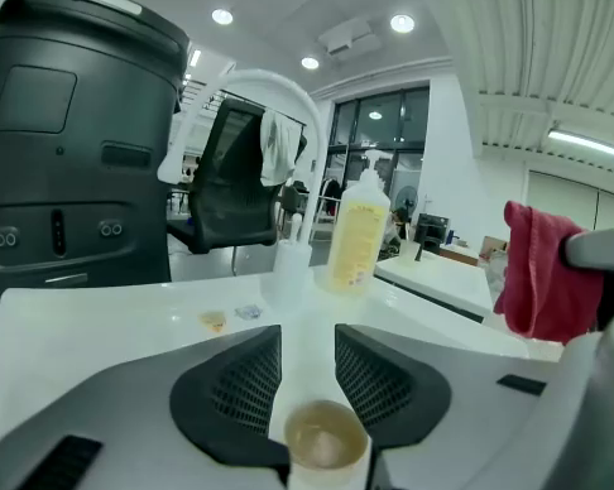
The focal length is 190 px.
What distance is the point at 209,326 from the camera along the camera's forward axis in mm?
241

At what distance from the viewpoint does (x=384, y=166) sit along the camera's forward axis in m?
5.196

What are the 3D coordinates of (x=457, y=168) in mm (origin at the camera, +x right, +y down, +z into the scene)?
(3620, -1791, 3665)

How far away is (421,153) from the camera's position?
4.422m

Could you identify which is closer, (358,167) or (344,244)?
(344,244)

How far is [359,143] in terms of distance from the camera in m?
5.696

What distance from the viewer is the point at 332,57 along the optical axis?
13.925 ft

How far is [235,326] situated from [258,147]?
726mm

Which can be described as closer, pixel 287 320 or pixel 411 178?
pixel 287 320

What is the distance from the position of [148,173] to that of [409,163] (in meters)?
5.799

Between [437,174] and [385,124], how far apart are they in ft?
7.709

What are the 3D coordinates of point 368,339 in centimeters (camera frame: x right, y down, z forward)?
(2.8, 4.3, 8.1)

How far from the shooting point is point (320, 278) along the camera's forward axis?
17.13 inches

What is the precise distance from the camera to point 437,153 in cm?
391.8

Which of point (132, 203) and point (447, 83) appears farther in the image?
point (447, 83)

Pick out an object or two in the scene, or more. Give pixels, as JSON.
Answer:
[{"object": "bowl", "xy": [324, 437]}]

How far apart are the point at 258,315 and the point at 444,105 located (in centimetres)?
601.2

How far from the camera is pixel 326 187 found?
5985mm
